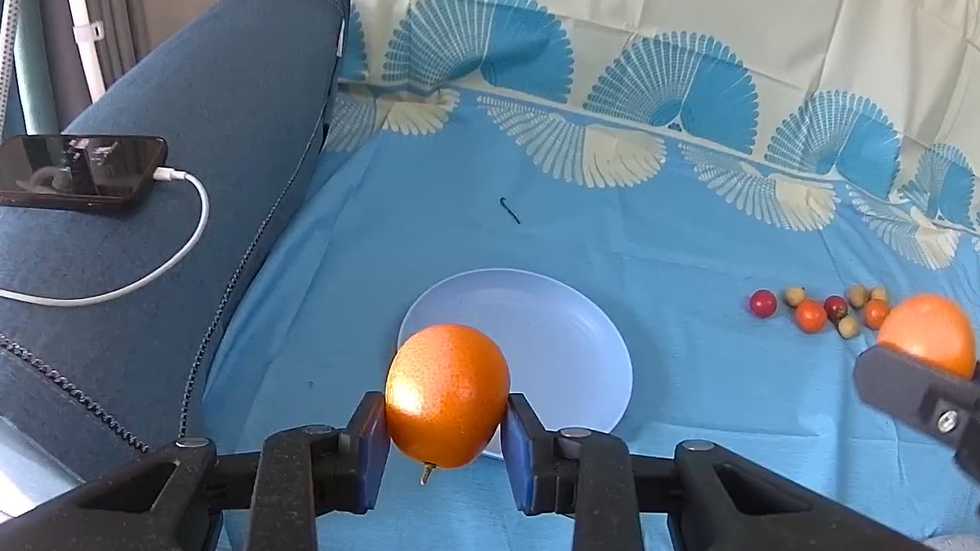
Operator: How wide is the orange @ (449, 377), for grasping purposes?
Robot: 2.9 cm
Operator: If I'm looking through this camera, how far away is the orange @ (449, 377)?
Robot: 13.1 cm
